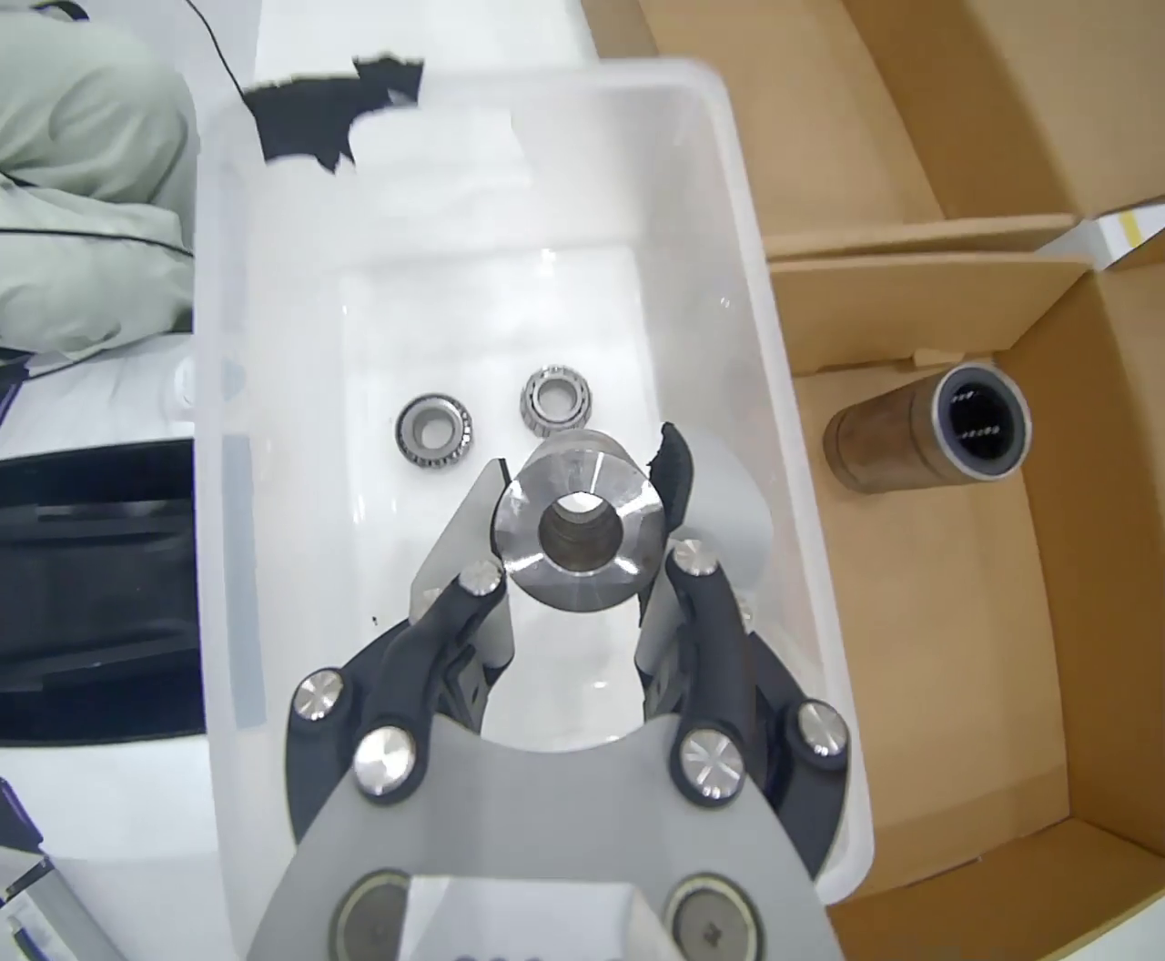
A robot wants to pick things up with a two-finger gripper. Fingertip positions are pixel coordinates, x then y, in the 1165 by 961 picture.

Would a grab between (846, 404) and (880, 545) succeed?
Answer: No

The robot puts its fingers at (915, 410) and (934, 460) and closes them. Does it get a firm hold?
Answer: No

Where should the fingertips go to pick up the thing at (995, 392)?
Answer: [[901, 363], [947, 510]]

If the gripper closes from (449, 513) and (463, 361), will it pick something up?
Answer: Yes

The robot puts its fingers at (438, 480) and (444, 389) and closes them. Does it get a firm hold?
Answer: Yes

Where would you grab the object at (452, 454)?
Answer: [[438, 485], [441, 386]]

